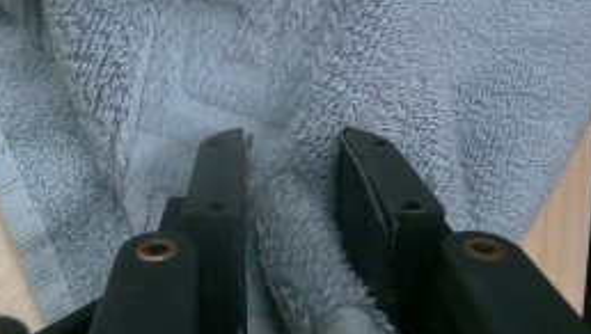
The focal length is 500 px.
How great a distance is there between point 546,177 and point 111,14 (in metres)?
0.118

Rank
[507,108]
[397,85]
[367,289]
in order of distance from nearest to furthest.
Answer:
[367,289] → [397,85] → [507,108]

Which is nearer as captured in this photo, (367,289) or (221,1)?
(367,289)

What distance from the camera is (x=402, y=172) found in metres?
0.086

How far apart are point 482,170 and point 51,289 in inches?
4.12

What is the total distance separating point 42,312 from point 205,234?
4.3 cm

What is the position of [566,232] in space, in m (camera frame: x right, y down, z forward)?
(0.087, 0.021, 0.171)

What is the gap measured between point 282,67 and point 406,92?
0.027 meters

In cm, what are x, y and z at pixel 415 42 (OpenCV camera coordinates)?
(2.7, -2.8, 11.4)

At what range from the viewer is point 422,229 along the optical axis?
7.6 centimetres

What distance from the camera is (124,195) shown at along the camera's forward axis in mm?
98

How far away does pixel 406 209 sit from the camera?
0.077m

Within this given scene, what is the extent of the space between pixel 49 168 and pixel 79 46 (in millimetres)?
27

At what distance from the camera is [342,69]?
0.104m

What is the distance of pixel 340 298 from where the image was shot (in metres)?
0.085

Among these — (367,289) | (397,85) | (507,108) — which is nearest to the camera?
(367,289)

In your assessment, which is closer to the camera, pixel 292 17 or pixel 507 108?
pixel 292 17

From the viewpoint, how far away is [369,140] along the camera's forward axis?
3.77 inches

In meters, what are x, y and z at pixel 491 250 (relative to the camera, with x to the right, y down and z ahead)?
(0.027, 0.011, 0.073)

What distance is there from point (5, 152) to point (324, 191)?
0.068 meters

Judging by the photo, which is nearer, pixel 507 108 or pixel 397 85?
pixel 397 85

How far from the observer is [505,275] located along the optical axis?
0.067 metres

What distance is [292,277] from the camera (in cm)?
9.1
